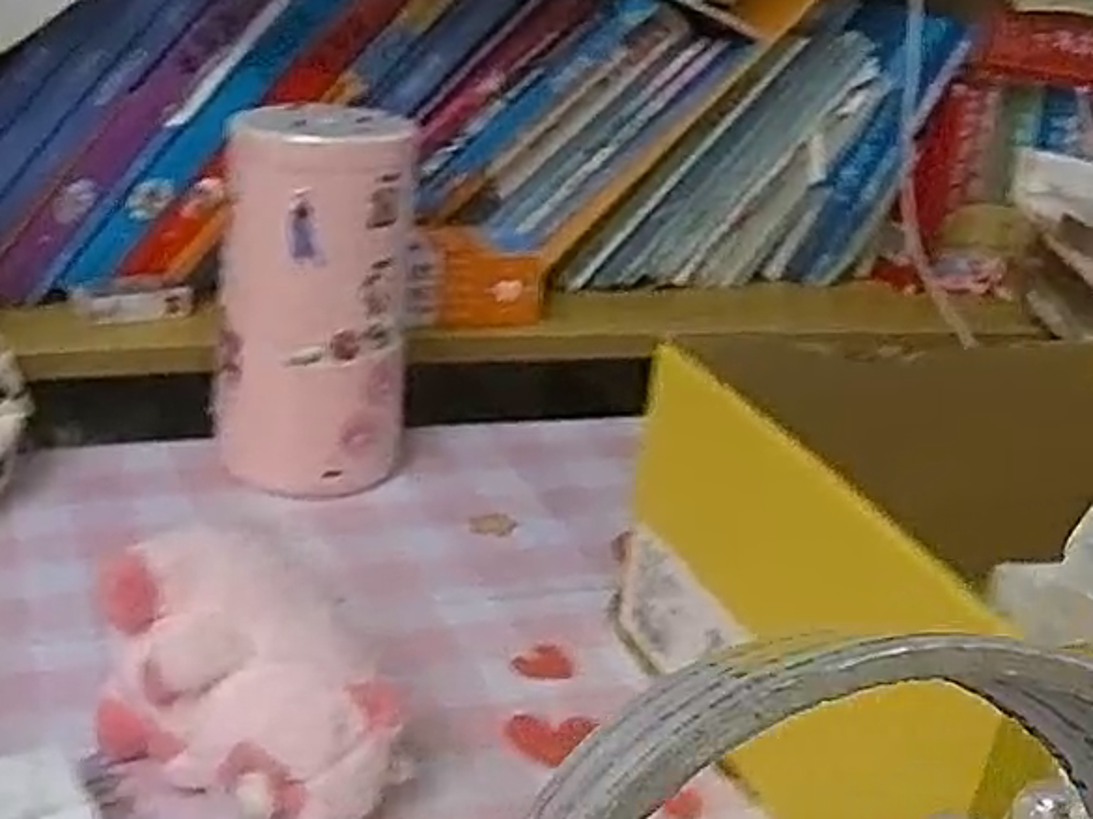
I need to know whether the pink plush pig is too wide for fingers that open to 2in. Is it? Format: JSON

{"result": true}

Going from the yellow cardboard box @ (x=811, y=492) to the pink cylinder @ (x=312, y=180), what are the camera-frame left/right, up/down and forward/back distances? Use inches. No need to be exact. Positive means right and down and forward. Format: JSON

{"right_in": -7, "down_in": -5, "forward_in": 6}

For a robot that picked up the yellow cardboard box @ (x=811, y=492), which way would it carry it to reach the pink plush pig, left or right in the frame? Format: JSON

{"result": "left"}

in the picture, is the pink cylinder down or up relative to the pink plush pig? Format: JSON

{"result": "up"}

